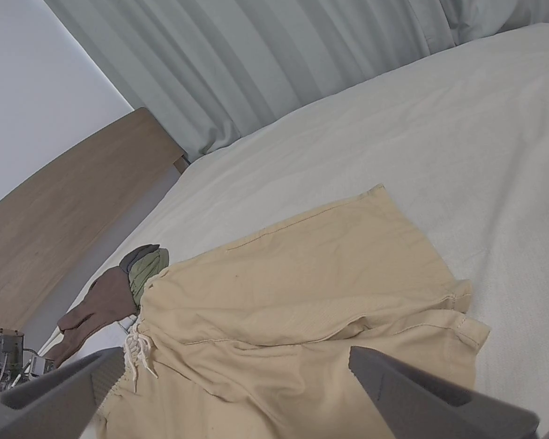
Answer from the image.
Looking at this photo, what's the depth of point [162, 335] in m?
Estimated at 0.288 m.
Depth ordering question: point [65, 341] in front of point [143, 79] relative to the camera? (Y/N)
Y
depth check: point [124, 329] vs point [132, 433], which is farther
Point [124, 329] is more distant.
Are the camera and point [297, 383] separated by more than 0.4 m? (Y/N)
N
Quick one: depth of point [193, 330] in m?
Somewhere near 0.262 m.
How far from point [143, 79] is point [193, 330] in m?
That's roughly 1.374 m.
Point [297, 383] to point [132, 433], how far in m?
About 0.224 m, straight-line.
